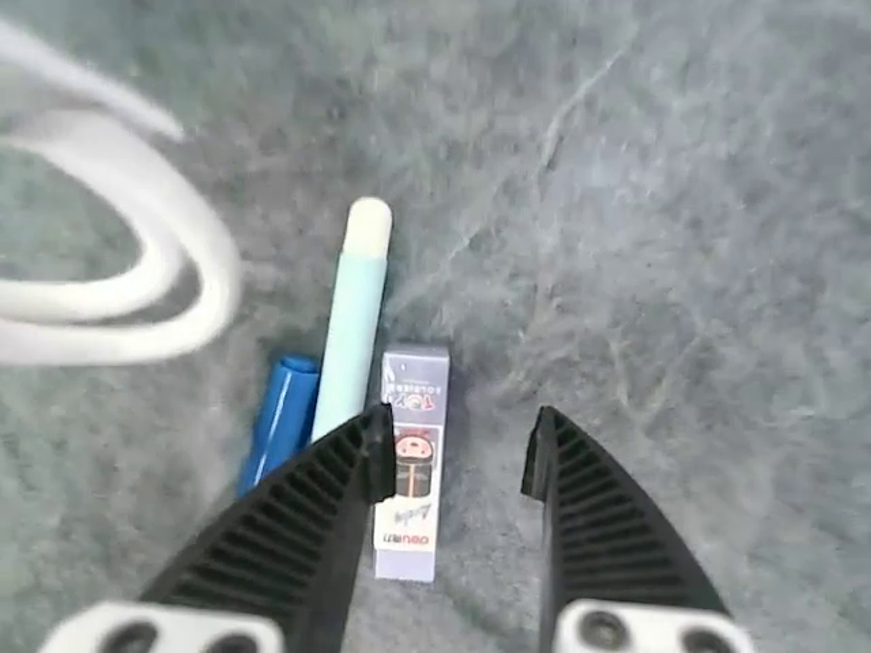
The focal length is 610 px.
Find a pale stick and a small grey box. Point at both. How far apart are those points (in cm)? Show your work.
Pale stick: at (355, 313), depth ~ 15.2 cm
Small grey box: at (411, 510), depth ~ 15.2 cm
Gap in the image plane ~ 5.1 cm
Depth gap = 15.2 - 15.2 = 0.0 cm
Straight-line distance = sqrt(gap in the image plane**2 + depth gap**2) = sqrt(5.1**2 + 0.0**2) = 5.1 cm
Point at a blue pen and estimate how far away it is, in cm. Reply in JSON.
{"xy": [279, 415], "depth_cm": 15.7}
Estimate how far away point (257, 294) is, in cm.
16.1
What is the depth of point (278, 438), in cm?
15.8
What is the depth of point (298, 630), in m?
0.077
